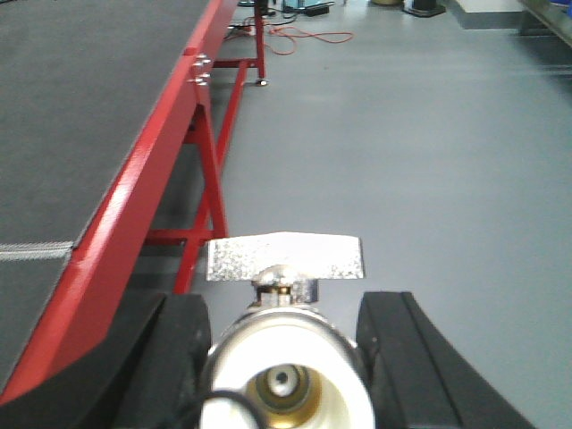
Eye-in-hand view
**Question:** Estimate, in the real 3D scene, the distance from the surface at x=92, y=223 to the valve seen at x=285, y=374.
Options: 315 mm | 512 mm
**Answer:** 512 mm

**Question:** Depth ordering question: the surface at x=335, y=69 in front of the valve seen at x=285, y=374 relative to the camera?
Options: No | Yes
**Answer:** No

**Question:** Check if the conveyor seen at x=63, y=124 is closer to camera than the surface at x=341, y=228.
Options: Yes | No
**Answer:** Yes

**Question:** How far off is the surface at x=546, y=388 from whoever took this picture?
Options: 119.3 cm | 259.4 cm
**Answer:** 119.3 cm

